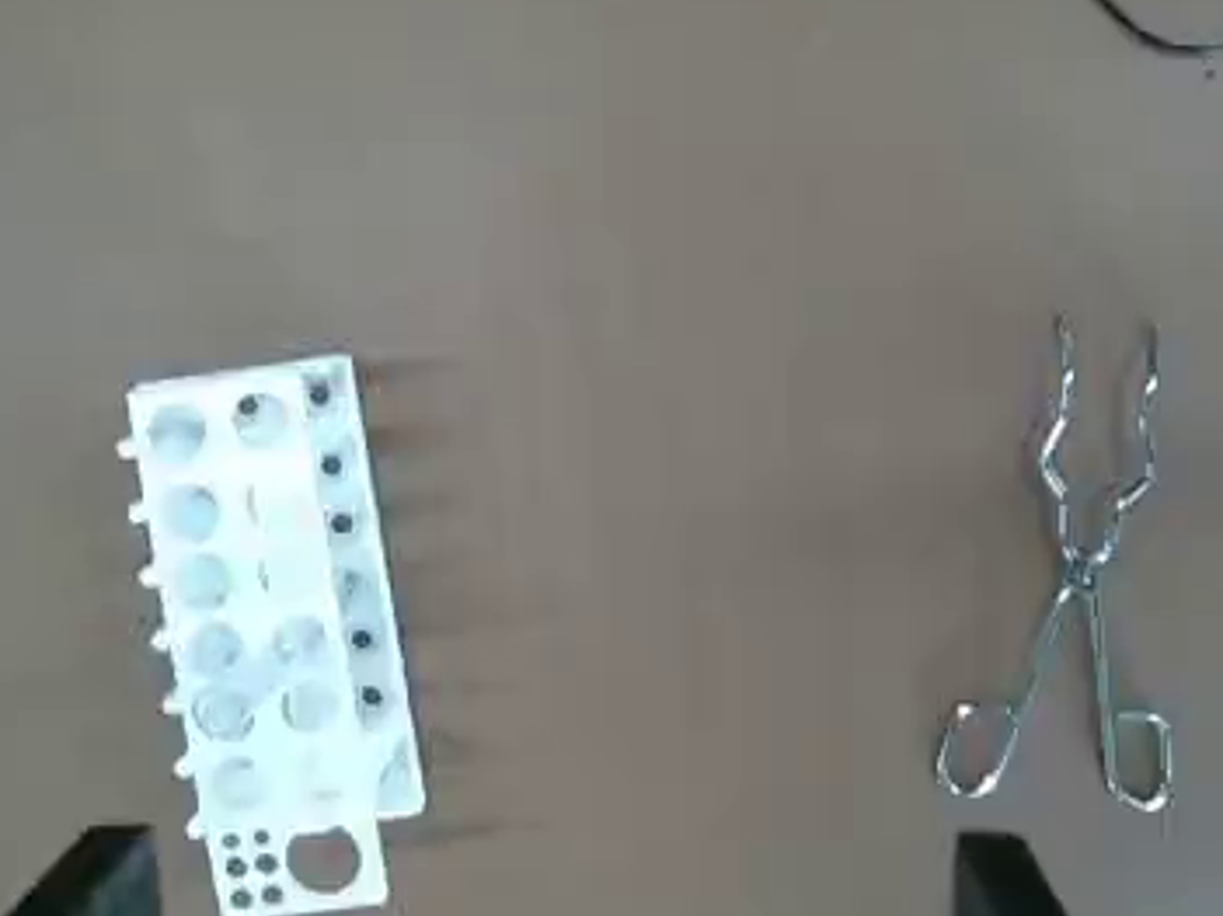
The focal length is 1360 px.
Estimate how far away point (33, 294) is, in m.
0.622
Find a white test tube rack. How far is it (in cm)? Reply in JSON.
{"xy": [266, 642], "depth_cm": 54.3}
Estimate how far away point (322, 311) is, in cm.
62.1
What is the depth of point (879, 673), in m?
0.636
